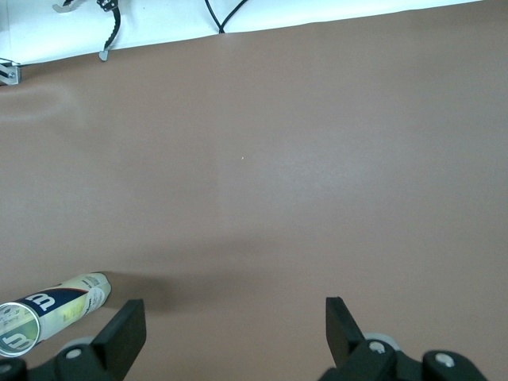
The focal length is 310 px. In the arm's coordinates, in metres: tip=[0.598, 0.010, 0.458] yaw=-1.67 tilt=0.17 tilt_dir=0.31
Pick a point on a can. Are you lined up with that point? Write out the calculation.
Can: pixel (30, 319)
Spot straight below the gripper: (264, 231)
Error right in the image ≈ -0.324 m
Error up in the image ≈ -0.105 m
Image right, in the arm's axes = (cos(yaw), sin(yaw)) = (cos(-1.67), sin(-1.67)) = (-0.099, -0.995)
Image up, in the arm's axes = (-sin(yaw), cos(yaw)) = (0.995, -0.099)
Move = error right × image right + error up × image up = -0.324 × (-0.099, -0.995) + (-0.105) × (0.995, -0.099) = (-0.072, 0.333) m
Target = tip + move = (0.598, 0.010) + (-0.072, 0.333) = (0.526, 0.343) m
Distance to move = √((-0.072)² + 0.333²) = 0.341 m
Lined up (within 0.02 m)? 0.341 ≥ 0.02, so no
